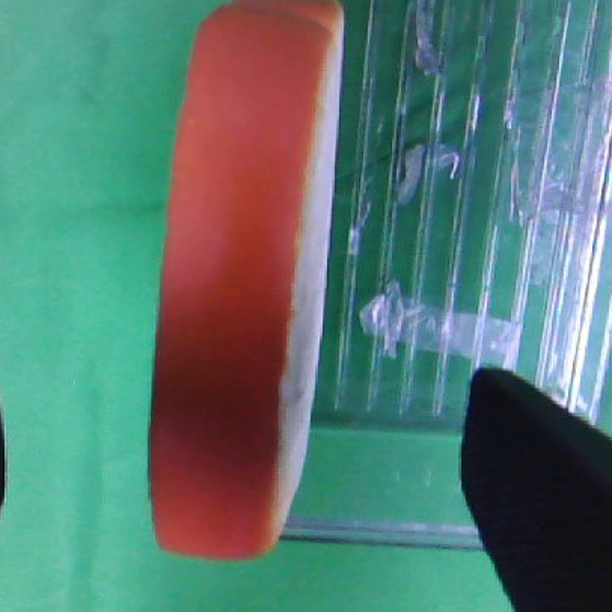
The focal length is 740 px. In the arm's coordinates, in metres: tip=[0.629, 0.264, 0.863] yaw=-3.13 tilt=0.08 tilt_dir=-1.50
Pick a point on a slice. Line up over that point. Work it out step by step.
Slice: at (241, 281)
Where the gripper would land: (230, 426)
Offset right in the picture ≈ 0.001 m
Offset up in the picture ≈ 0.028 m
Picture right, in the arm's axes = (cos(yaw), sin(yaw)) = (cos(-3.13), sin(-3.13)) = (-1.000, -0.012)
Picture up, in the arm's axes = (-sin(yaw), cos(yaw)) = (0.012, -1.000)
Move = offset right · picture right + offset up · picture up = 0.001 · (-1.000, -0.012) + 0.028 · (0.012, -1.000) = (-0.001, -0.028) m
New position = tip + move = (0.629, 0.264) + (-0.001, -0.028) = (0.628, 0.236) m
Distance to move = √((-0.001)² + (-0.028)²) = 0.028 m
Already lined up (within 0.02 m)? 0.028 ≥ 0.02, so no
